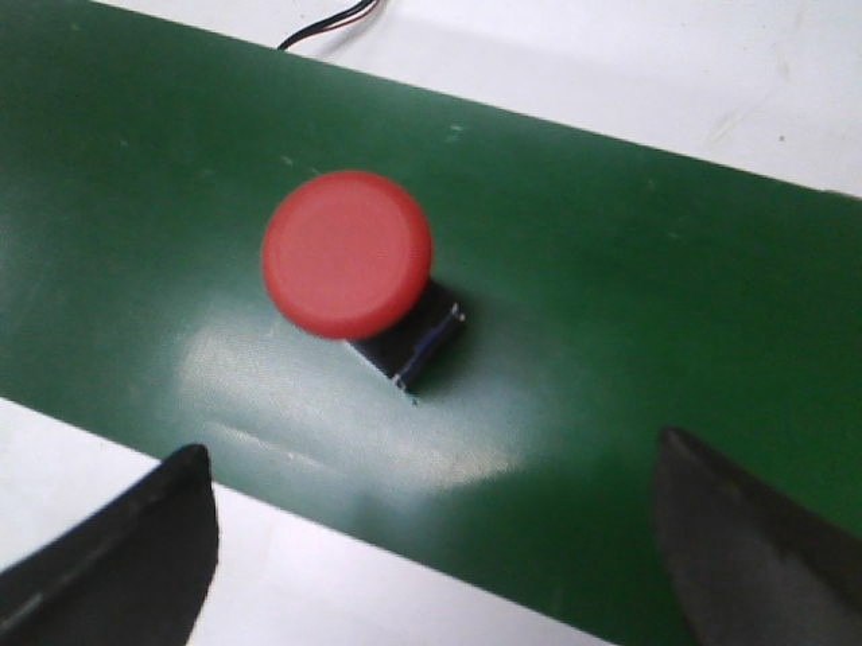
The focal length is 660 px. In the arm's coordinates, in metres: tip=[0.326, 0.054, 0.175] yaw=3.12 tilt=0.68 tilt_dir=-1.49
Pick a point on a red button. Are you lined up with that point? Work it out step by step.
Red button: at (345, 255)
Where the gripper would land, going straight down: (467, 504)
Gap right in the picture ≈ -0.020 m
Gap up in the picture ≈ 0.049 m
Picture right, in the arm's axes = (cos(yaw), sin(yaw)) = (cos(3.12), sin(3.12)) = (-1.000, 0.022)
Picture up, in the arm's axes = (-sin(yaw), cos(yaw)) = (-0.022, -1.000)
Move = gap right × picture right + gap up × picture up = -0.020 × (-1.000, 0.022) + 0.049 × (-0.022, -1.000) = (0.019, -0.049) m
Goal = tip + move = (0.326, 0.054) + (0.019, -0.049) = (0.345, 0.005) m
Distance to move = √(0.019² + (-0.049)²) = 0.053 m
Lined up (within 0.02 m)? 0.053 ≥ 0.02, so no
